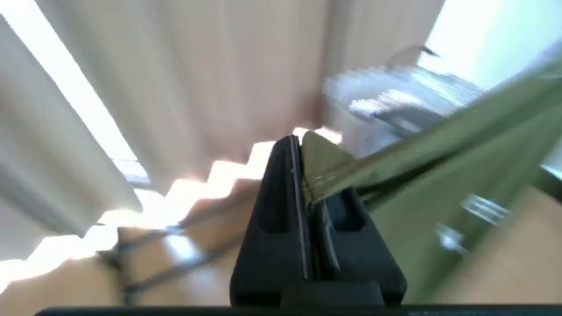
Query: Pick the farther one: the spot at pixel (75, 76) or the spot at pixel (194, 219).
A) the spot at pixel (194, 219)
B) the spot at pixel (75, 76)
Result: A
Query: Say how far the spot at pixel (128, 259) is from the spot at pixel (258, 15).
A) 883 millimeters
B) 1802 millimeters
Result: A
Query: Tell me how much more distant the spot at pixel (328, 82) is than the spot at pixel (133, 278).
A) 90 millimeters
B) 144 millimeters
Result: B
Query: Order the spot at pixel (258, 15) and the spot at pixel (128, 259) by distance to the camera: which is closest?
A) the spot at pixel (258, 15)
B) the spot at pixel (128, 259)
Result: A
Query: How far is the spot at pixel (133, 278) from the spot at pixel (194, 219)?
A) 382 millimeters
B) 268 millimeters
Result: B
